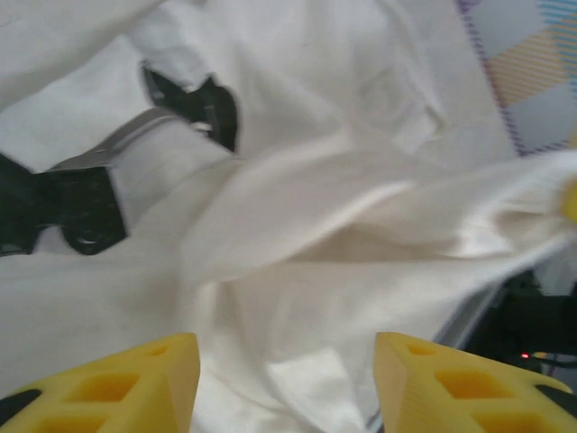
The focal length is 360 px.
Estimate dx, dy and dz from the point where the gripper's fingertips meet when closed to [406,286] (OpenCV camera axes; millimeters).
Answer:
(44, -10, 35)

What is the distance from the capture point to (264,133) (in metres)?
0.23

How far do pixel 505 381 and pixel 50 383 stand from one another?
0.09 m

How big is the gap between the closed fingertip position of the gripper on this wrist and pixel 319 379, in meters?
0.06

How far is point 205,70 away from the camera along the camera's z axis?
8.50 inches

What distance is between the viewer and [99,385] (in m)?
0.07

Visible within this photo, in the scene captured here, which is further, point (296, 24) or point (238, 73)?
point (296, 24)

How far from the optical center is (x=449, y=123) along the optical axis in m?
0.44

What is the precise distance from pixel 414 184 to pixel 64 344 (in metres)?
0.16

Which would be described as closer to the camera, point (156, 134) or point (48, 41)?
point (156, 134)

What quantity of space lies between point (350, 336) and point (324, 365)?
25mm

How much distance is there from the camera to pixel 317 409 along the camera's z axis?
0.14 meters

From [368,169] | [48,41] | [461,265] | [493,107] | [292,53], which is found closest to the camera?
[461,265]

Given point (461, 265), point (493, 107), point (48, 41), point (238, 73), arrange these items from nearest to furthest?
1. point (461, 265)
2. point (48, 41)
3. point (238, 73)
4. point (493, 107)

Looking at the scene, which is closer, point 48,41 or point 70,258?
point 70,258

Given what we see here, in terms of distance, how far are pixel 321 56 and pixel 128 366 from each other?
11.19 inches

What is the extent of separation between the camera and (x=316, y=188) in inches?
5.78

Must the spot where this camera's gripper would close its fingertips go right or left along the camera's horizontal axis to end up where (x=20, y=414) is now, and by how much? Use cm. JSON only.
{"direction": "left", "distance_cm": 4.3}

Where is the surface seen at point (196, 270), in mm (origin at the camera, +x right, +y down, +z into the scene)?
(-34, 21, 139)

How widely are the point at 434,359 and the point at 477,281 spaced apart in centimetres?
6.8

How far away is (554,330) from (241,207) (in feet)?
1.29

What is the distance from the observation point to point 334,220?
0.13 m

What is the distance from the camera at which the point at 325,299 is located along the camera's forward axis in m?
0.13

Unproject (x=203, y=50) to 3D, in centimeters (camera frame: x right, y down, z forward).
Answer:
(-5.0, -10.5, 22.2)

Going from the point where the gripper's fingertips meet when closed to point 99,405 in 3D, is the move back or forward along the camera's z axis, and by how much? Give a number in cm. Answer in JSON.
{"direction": "back", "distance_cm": 3.4}

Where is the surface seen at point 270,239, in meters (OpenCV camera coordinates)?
(-0.005, 0.008, 0.131)

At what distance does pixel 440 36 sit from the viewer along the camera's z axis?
480mm
